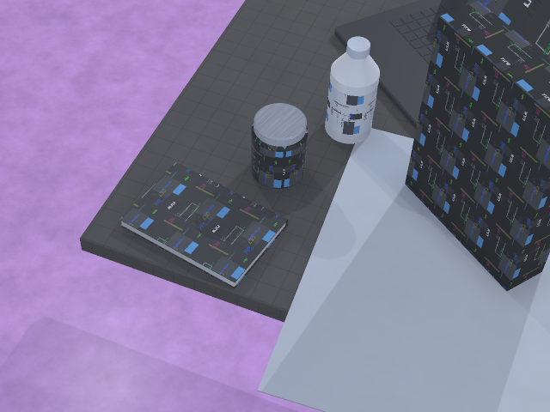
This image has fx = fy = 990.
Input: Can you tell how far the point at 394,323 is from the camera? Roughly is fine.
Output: 1.2 m.
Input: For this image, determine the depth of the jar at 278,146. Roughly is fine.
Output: 1.3 m.
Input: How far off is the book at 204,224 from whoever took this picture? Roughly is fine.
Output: 1.3 m.
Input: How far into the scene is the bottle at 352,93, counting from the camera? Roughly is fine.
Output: 1.3 m.
